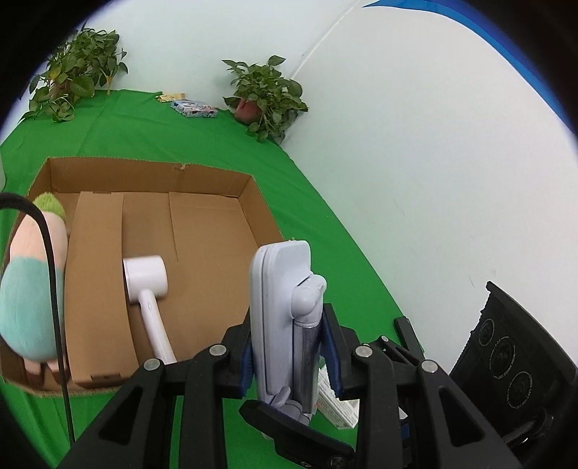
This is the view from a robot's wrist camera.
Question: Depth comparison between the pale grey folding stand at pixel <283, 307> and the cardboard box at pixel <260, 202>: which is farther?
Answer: cardboard box

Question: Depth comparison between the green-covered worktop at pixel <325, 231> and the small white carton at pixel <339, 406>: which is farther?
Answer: green-covered worktop

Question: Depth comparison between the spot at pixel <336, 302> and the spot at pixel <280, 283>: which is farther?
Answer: spot at pixel <336, 302>

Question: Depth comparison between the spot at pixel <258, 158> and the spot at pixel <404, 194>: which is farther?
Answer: spot at pixel <258, 158>

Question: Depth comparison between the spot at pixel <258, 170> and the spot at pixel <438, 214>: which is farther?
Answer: spot at pixel <258, 170>

